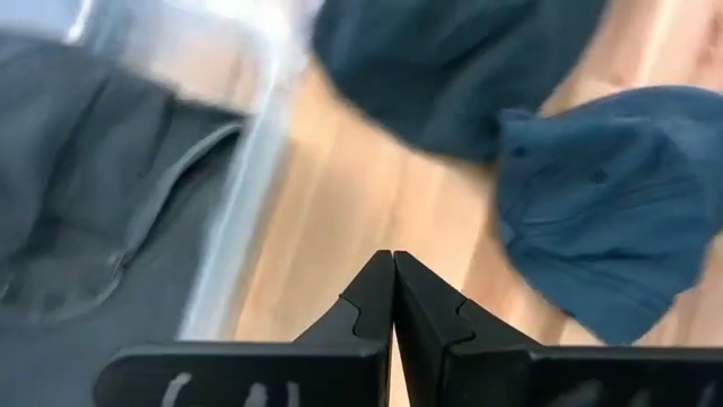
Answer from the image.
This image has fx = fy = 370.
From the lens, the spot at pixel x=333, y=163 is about 29.1 cm away.
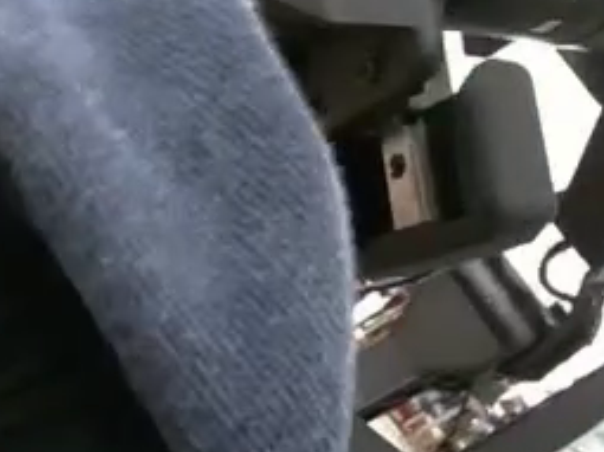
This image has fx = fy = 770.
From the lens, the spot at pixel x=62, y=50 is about 7.9 cm away.
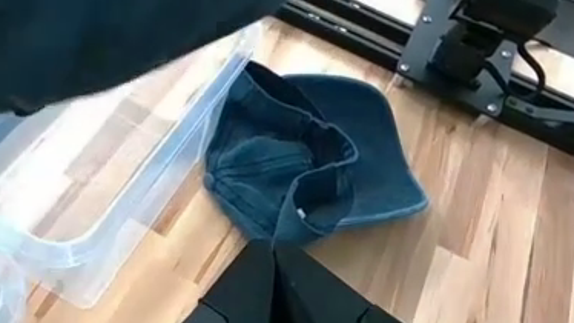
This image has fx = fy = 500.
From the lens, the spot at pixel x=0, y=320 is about 22.6 cm away.
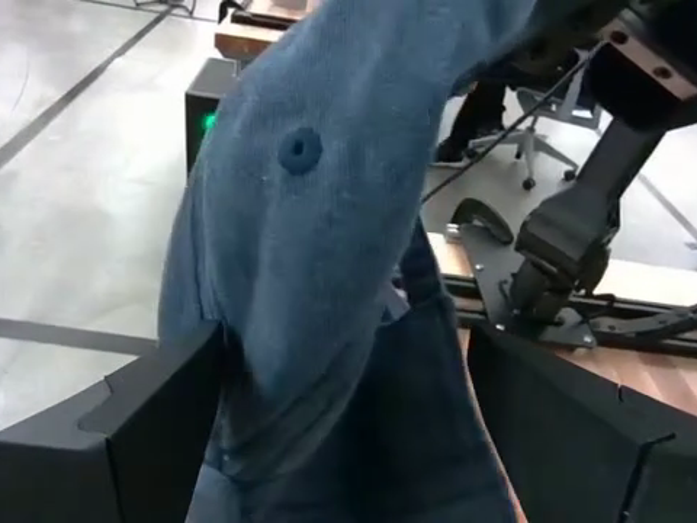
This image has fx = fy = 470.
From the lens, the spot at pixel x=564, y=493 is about 7.7 cm away.
